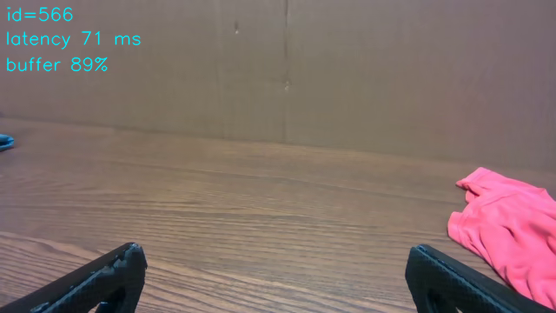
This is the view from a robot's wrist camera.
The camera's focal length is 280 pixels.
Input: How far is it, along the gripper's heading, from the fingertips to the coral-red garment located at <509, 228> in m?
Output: Approximately 0.223 meters
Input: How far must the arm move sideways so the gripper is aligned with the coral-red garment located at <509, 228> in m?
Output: Right by 0.305 meters
